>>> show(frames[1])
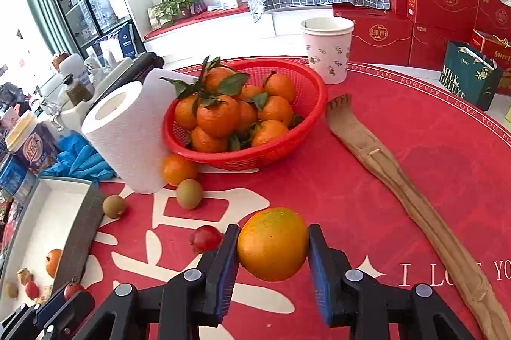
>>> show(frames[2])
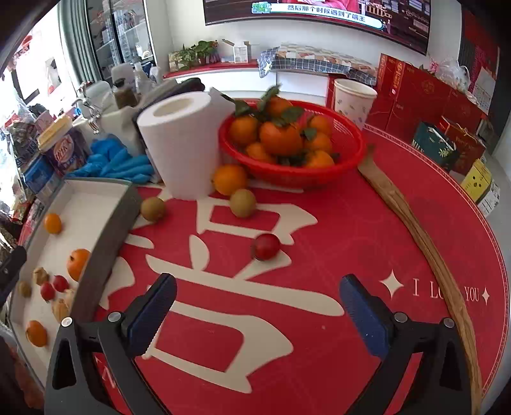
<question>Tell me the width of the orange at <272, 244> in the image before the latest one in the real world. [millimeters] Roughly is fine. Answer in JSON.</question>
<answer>{"answer_mm": 33}</answer>
